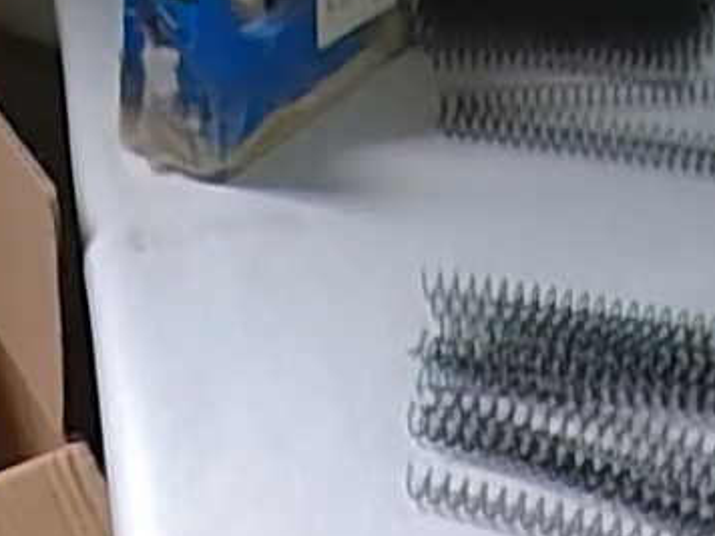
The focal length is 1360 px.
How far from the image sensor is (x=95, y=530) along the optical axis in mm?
636

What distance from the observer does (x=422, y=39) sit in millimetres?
707

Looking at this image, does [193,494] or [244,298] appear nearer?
[193,494]

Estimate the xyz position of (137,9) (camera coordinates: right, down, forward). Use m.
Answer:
(-0.094, -0.111, 0.584)

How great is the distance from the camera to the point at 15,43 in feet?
3.68

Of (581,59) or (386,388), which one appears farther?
(581,59)

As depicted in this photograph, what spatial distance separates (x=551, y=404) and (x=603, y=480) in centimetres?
3.9

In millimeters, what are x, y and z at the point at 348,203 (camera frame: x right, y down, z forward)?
(-4, -28, 600)

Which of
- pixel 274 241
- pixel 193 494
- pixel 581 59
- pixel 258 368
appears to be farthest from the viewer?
pixel 581 59

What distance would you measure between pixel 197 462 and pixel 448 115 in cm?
24.9

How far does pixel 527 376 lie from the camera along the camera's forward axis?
502mm

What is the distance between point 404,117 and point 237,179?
92 mm

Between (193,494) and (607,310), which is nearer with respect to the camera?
(193,494)

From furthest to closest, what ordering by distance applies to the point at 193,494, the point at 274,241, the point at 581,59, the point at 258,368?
1. the point at 581,59
2. the point at 274,241
3. the point at 258,368
4. the point at 193,494

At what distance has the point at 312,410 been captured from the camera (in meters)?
0.49

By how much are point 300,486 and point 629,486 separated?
112 mm

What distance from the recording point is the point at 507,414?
48.6cm

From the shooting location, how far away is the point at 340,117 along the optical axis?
2.112 feet

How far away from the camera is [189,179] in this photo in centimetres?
60.1

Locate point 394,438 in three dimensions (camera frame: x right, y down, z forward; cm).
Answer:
(1.3, 6.0, 47.5)

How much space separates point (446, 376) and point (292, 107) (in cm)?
18.5

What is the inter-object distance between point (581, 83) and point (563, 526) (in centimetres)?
28.5

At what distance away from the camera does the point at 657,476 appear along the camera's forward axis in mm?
465
